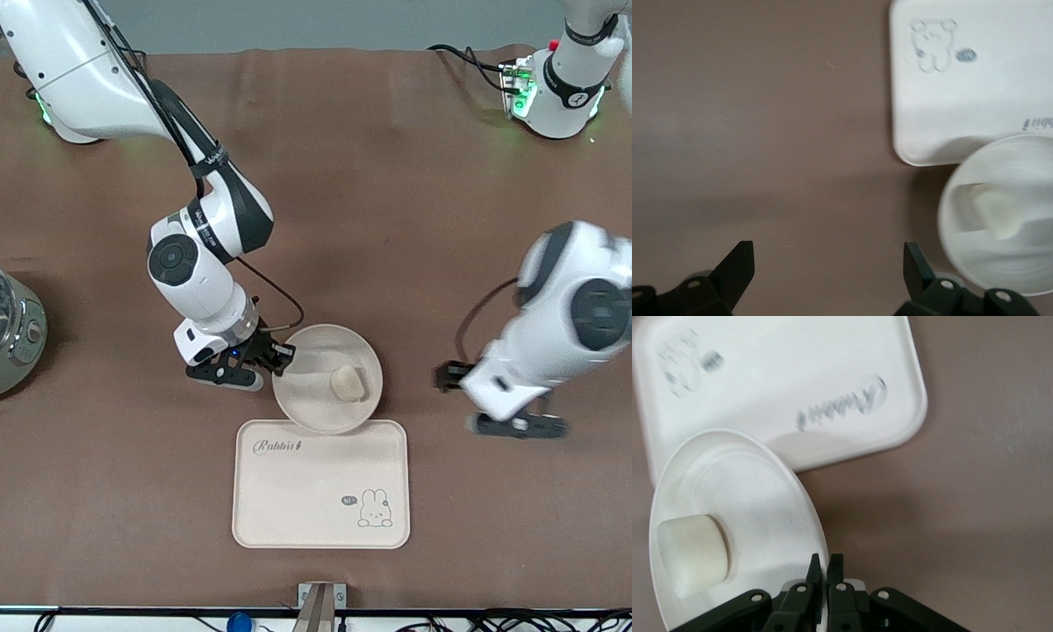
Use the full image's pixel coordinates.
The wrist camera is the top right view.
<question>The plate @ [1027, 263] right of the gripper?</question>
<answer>Yes</answer>
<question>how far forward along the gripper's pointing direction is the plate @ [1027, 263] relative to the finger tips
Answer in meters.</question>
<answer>The plate @ [1027, 263]: 0.189 m.</answer>
